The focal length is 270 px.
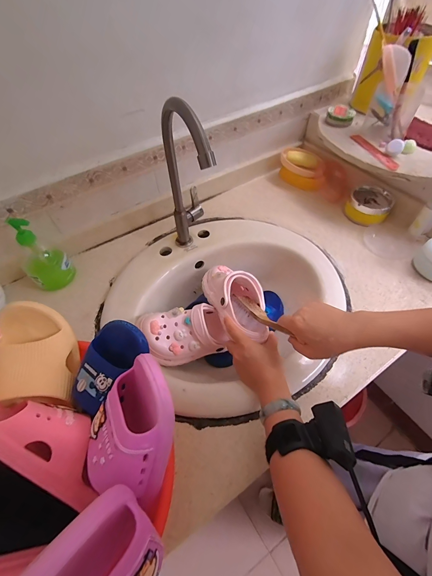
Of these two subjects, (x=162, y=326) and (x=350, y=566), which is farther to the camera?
(x=162, y=326)

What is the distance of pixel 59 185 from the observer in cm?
54.2

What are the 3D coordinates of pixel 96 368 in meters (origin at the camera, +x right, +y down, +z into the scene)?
(-0.146, 0.099, 0.327)

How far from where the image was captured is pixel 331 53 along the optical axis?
0.801m

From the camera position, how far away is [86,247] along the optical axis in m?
0.653

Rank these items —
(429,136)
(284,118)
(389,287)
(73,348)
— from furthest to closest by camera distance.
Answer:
(284,118) > (429,136) > (389,287) > (73,348)

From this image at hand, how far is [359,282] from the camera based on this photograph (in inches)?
22.55

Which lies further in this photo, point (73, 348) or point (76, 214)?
point (76, 214)

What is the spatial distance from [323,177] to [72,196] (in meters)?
0.631

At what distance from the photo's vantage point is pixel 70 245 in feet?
2.059

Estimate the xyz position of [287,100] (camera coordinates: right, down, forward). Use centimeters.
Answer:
(18.9, -50.1, 71.2)

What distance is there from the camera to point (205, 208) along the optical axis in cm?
73.4

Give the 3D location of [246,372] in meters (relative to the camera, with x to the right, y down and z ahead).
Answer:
(0.049, 0.134, 0.422)

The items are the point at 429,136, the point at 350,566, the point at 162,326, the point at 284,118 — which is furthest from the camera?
the point at 284,118

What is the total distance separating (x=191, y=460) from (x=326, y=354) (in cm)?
25.4

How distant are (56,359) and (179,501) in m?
0.256

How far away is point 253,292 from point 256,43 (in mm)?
776

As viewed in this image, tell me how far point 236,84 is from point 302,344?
620 millimetres

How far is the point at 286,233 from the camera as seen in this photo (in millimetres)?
655

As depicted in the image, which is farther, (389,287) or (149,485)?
(389,287)

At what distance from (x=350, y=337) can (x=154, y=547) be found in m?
0.289

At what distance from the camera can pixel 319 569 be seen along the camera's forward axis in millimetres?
215

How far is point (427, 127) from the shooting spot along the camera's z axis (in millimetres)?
654
